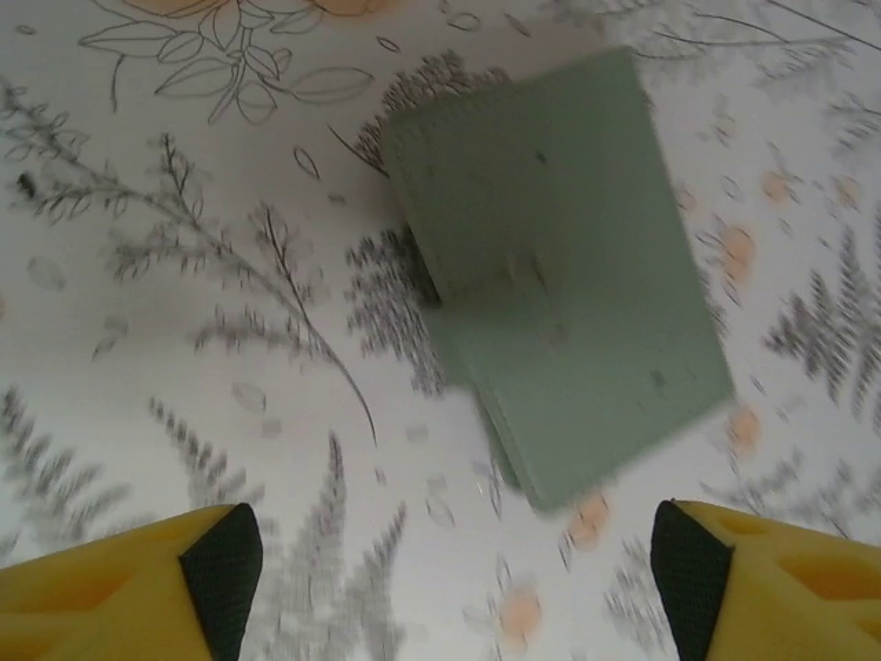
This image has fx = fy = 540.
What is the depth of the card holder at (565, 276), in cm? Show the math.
Physical size ≈ 10.3 cm
Edges: (500, 86), (616, 468)
Size in the image = sqrt((616 - 500)^2 + (468 - 86)^2) = 399 px
Depth = focal length * physical size / size in the image = 540 * 10.3 / 399 = 13.9 cm
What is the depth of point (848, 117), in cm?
18.2
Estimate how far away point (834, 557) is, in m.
0.069
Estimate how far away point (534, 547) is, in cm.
15.8
